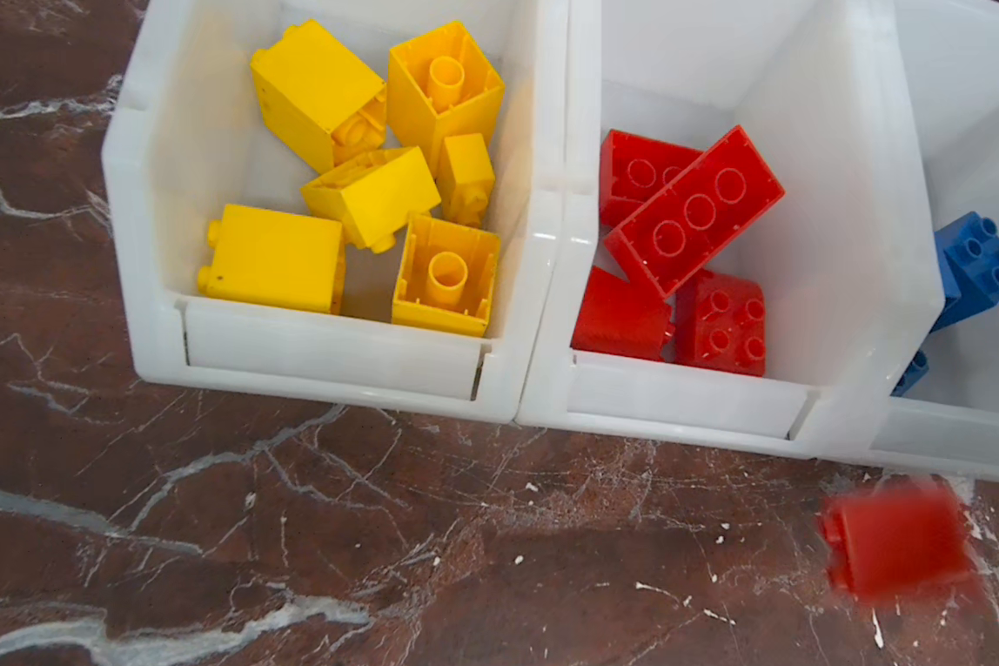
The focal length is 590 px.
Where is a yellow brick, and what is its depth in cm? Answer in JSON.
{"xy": [277, 263], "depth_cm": 19.4}
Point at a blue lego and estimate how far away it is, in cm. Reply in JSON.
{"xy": [978, 259], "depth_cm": 25.3}
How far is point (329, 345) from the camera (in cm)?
18.4
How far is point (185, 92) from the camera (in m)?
0.17
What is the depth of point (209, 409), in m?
0.21
